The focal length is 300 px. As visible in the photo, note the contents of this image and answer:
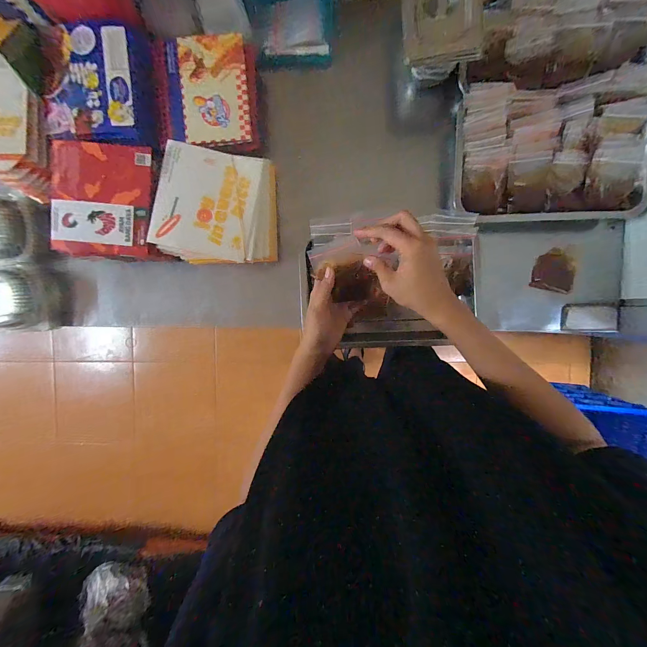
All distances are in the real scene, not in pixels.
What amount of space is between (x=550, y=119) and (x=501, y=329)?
14.07 inches

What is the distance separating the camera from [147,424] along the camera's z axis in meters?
1.408

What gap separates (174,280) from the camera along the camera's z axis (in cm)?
60.5

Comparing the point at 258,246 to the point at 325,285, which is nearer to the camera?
the point at 325,285

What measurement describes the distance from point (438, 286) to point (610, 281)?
0.426 metres

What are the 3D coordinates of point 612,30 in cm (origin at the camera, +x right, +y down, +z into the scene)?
(47.4, -48.2, 49.4)

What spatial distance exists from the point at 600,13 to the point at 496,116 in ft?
0.755

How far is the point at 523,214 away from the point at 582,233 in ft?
0.349

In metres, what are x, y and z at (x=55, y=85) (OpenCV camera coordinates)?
(-0.432, -0.385, 0.486)

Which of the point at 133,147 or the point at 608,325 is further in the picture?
the point at 608,325

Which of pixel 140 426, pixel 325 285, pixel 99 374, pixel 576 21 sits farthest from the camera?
pixel 99 374

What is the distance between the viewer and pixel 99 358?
1.494m

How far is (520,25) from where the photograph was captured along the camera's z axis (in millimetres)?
489

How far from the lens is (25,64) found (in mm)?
477

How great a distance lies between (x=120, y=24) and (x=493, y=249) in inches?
28.32

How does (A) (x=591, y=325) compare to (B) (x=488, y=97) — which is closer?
(B) (x=488, y=97)

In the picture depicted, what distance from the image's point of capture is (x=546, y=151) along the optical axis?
509 mm

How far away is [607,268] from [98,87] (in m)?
0.911

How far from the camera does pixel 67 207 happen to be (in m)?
0.490

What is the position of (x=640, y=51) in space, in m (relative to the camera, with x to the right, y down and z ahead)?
(0.530, -0.455, 0.503)

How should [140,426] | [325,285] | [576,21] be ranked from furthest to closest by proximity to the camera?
[140,426]
[576,21]
[325,285]

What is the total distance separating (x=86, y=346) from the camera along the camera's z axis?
1.477m

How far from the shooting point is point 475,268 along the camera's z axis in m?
0.525
